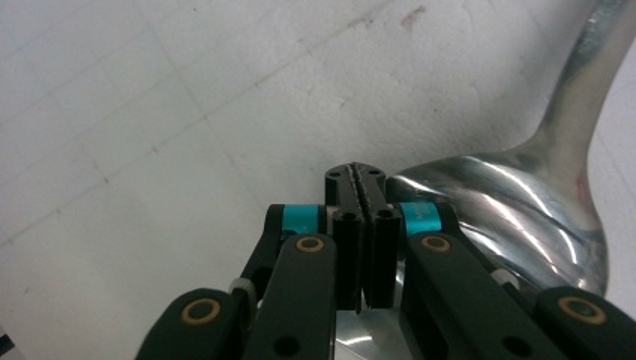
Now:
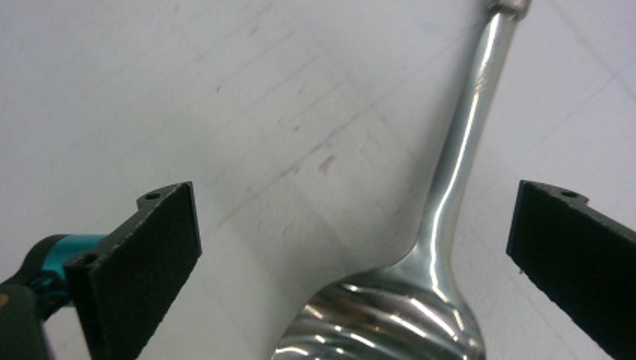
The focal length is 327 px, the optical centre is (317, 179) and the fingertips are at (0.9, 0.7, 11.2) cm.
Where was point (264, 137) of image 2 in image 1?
out of view
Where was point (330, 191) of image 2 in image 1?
[413, 56]
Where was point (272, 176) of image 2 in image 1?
[335, 25]
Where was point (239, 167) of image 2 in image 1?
[291, 6]
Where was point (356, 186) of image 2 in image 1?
[451, 53]
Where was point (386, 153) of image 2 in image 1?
[497, 12]
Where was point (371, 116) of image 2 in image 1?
out of view
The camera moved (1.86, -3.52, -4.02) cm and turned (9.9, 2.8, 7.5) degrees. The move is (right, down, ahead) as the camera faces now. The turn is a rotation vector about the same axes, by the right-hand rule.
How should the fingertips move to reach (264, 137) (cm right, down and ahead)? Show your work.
Match in image 1: out of view, so can't triangulate
Depth ~ 17.4 cm
Right of the camera = (x - centre x) * depth / focal length = (264 - 317) * 17.4 / 327 = -2.8 cm
Down from the camera = (y - centre y) * depth / focal length = (137 - 179) * 17.4 / 327 = -2.2 cm
Offset = (right, down, depth) - fingertips = (-2.8, -2.2, 17.4) - (0.9, 0.7, 11.2) = (-3.7, -2.9, 6.2) cm
Would the fingertips close on that exact spot? no
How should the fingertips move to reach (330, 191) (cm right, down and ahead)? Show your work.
Match in image 1: (413, 56)
Lens distortion: small
Without the rotation = (413, 56) rotated by (-9.9, -2.8, -7.5) degrees = (379, 108)
Disparity in y = 108 - 191 = -83 px
Pixels from centre = 108 - 179 = -71 px
Depth = (focal length * move down - pixels from centre * move ahead) / disparity = (327 * (-3.52) - (-71) * (-4.02)) / (-83) = (-1151.04 - 285.42) / (-83) = -1436.46 / (-83) = 17.3 cm
Right of the camera = (x - centre x) * depth / focal length = (330 - 317) * 17.3 / 327 = 0.7 cm
Down from the camera = (y - centre y) * depth / focal length = (191 - 179) * 17.3 / 327 = 0.6 cm
Offset = (right, down, depth) - fingertips = (0.7, 0.6, 17.3) - (0.9, 0.7, 11.2) = (-0.2, -0.1, 6.1) cm
Would the fingertips close on that exact spot? no
